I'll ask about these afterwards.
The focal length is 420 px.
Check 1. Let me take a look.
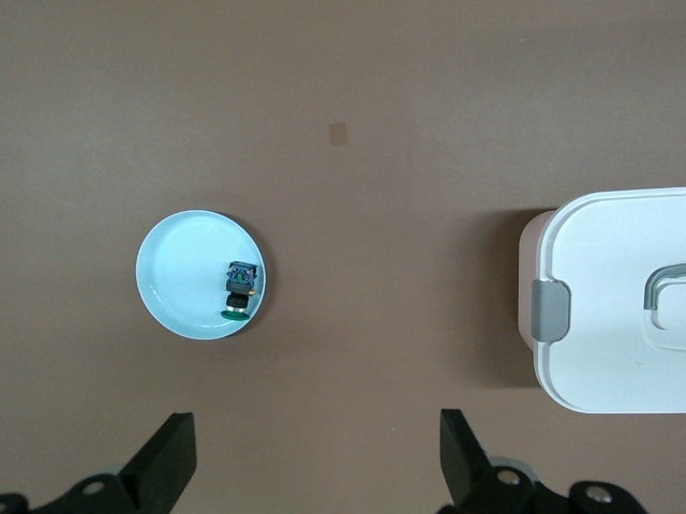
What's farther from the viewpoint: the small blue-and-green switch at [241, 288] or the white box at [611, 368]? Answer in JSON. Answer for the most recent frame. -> {"result": "small blue-and-green switch"}
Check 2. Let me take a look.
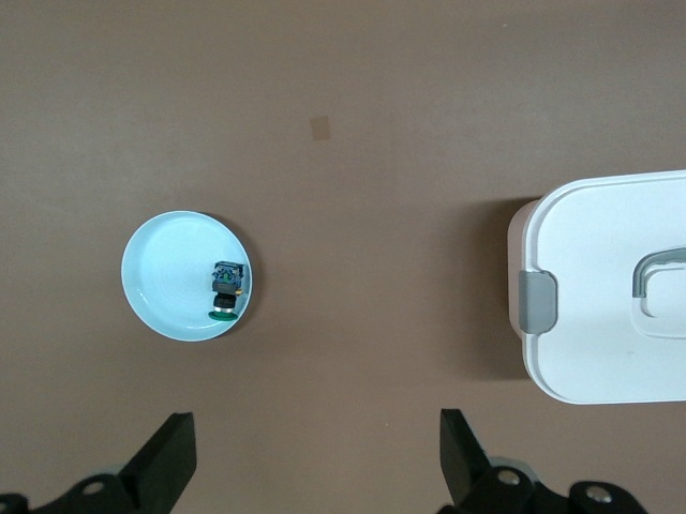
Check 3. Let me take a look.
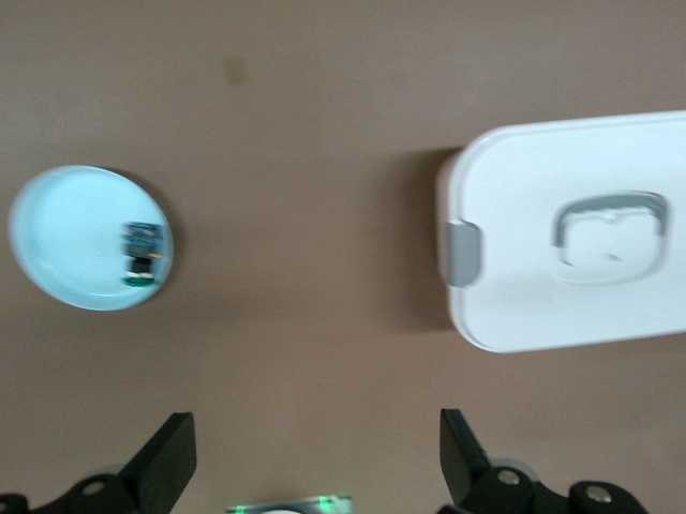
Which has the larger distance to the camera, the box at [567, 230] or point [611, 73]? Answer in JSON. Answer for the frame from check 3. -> {"result": "point [611, 73]"}
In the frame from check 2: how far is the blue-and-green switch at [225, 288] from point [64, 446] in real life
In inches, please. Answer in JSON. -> {"result_in": 15.3}
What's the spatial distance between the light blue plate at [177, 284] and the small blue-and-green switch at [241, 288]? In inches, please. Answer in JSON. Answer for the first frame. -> {"result_in": 4.3}
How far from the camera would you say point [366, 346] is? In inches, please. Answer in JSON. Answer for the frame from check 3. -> {"result_in": 23.9}
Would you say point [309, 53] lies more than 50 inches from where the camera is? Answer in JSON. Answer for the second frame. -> {"result": false}
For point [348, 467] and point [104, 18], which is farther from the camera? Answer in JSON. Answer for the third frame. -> {"result": "point [348, 467]"}
